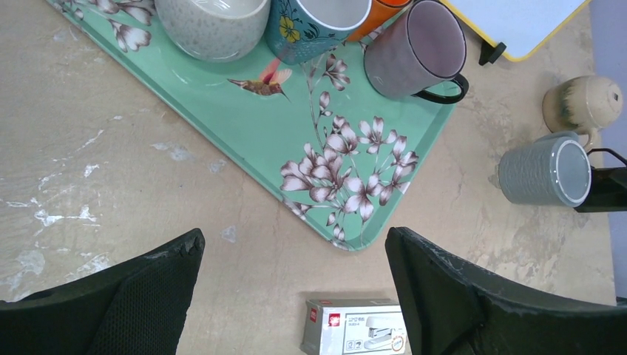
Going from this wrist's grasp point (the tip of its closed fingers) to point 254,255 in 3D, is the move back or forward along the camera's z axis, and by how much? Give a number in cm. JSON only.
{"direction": "forward", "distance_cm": 17.9}

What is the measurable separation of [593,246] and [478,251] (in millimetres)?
330

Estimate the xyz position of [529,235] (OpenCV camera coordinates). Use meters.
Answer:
(0.355, 0.092, 0.529)

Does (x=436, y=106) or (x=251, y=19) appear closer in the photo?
(x=251, y=19)

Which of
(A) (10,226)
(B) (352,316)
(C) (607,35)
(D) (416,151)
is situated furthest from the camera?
(C) (607,35)

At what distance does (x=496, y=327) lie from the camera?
7.0 cm

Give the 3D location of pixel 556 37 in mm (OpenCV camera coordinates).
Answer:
(470, -282, 620)

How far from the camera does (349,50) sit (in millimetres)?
394

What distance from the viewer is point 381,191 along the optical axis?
15.71 inches

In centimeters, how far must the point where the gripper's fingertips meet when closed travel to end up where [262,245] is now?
19.5

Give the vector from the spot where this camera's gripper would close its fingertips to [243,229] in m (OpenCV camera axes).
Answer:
(-0.068, 0.025, 0.176)

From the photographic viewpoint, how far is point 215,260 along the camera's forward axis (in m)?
0.310

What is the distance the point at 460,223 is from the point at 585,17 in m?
0.594

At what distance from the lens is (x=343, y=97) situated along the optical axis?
0.384 metres

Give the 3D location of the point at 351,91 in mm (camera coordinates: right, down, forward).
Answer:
(41, -110, 390)

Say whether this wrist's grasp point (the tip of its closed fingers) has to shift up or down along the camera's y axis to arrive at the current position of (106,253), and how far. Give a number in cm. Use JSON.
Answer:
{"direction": "down", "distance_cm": 3.8}

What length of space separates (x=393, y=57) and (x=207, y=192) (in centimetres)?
24.5

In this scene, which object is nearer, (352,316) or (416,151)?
(352,316)

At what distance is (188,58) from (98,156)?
122 mm

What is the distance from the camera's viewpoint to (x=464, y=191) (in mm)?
471

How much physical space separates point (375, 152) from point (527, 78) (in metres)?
0.378

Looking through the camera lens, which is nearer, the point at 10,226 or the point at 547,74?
the point at 10,226

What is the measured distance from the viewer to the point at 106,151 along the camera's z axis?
0.277 metres

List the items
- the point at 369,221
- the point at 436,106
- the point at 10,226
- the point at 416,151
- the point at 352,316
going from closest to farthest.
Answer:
the point at 10,226, the point at 352,316, the point at 369,221, the point at 416,151, the point at 436,106

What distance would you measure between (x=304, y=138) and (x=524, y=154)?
0.350 metres

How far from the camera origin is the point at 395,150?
0.414 metres

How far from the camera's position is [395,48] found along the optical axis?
1.120 ft
